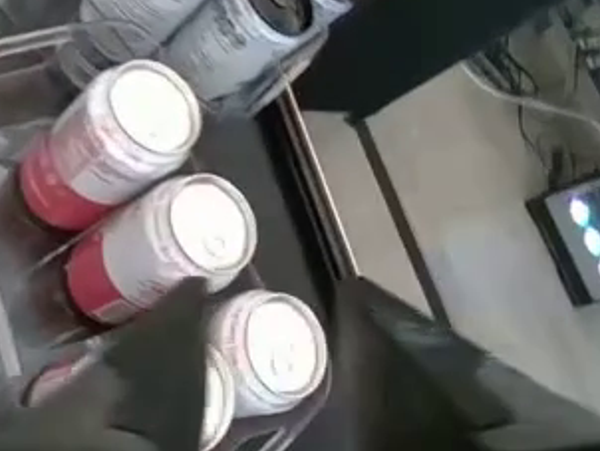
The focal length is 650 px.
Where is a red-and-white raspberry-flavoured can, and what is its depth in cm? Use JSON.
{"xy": [122, 140], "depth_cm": 32.6}
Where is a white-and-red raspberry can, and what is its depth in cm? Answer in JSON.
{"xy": [267, 330], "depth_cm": 32.5}
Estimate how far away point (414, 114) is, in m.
2.312
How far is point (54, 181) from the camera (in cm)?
36.9
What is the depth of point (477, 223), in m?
2.303
